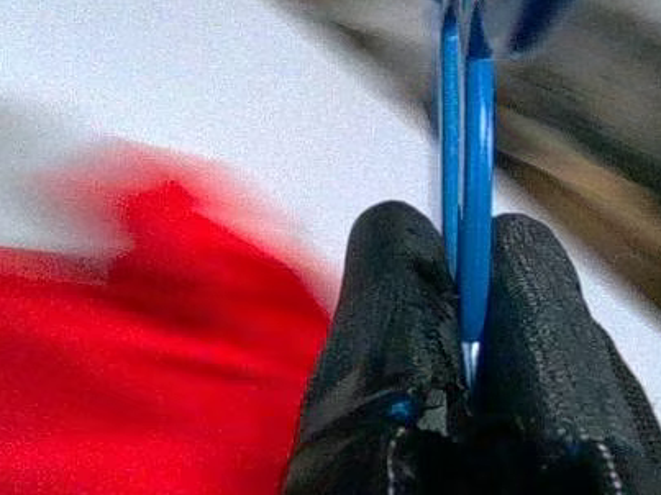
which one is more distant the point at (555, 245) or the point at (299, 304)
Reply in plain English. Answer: The point at (299, 304) sits farther back.
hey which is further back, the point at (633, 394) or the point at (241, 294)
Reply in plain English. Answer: The point at (241, 294) is further.
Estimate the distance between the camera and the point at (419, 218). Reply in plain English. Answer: It's 85 millimetres away.
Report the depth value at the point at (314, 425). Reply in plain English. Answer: The depth is 64 millimetres.
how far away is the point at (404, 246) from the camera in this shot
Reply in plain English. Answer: I'd say 76 millimetres.
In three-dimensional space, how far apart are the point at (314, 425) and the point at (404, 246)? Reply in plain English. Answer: My estimate is 23 millimetres.
